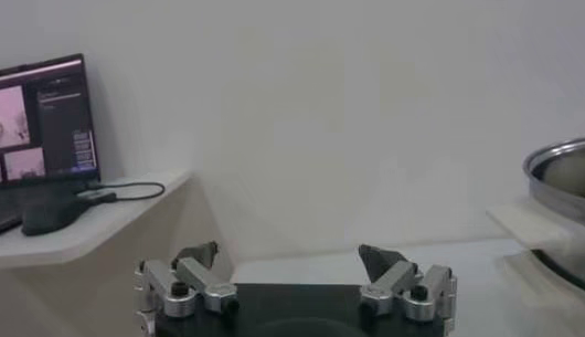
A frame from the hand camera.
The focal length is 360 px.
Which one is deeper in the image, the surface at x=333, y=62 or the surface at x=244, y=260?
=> surface at x=244, y=260
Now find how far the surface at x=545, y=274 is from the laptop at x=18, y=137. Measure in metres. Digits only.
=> 0.870
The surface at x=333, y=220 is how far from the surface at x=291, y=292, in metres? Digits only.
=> 0.535
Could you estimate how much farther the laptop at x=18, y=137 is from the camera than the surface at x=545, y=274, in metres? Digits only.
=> 0.366
